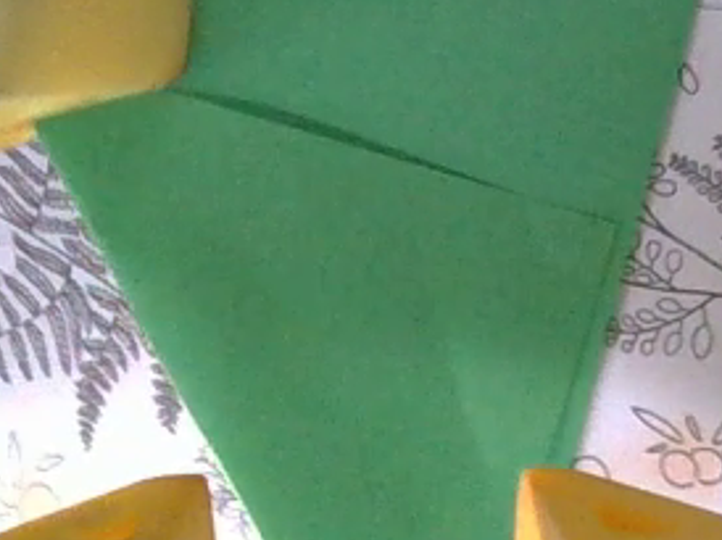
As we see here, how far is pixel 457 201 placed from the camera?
155mm

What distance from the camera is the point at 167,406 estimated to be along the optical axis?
0.617 ft

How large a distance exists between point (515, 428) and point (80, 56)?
0.08m

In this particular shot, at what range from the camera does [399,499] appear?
15.9cm

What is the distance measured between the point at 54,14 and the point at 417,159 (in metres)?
0.06

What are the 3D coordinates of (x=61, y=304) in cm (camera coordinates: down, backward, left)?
(0.6, -19.8, 5.7)

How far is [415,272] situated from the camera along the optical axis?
157 mm

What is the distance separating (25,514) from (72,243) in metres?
0.05

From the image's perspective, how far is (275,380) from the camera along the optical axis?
16.6cm

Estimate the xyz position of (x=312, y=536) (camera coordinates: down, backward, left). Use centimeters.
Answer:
(4.0, -16.5, 0.8)

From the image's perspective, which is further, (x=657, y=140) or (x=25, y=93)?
(x=657, y=140)

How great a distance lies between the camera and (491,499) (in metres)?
0.15

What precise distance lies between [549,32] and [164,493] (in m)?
0.09

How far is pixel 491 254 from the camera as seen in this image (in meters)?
0.15

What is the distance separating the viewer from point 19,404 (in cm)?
20.3

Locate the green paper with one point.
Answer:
(396,293)

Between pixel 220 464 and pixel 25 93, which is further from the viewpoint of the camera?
pixel 220 464

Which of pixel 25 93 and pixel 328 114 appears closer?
pixel 25 93
